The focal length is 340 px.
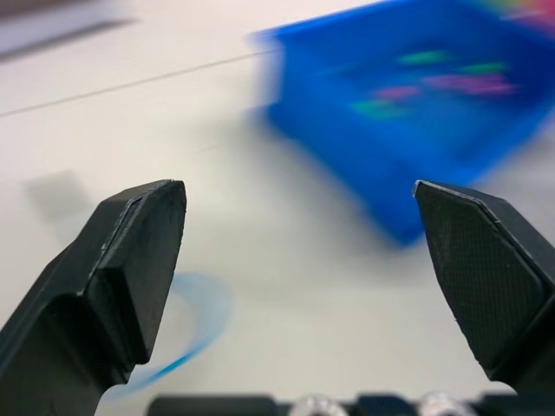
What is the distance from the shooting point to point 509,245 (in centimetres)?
6.2

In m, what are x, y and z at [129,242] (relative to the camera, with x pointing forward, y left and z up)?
(0.062, 0.027, -0.006)

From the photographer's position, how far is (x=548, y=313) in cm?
5.5

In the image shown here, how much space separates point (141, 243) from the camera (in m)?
0.065

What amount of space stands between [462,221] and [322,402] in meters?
0.050

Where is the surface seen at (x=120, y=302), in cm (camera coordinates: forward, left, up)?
(6.1, 2.8, -1.7)

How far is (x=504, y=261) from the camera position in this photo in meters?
0.062

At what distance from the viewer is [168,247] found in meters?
0.082

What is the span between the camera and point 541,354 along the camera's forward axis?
5.8 centimetres

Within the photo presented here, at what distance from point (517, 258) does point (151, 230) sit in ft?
0.230

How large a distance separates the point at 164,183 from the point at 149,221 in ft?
0.062

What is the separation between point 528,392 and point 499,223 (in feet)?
0.101

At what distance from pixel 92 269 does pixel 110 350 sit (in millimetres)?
17

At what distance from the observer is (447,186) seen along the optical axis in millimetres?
87

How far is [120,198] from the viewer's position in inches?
2.88

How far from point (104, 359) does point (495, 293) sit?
2.99 inches

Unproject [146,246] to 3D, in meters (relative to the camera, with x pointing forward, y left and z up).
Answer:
(0.067, 0.026, -0.008)

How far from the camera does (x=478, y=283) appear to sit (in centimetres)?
7.0
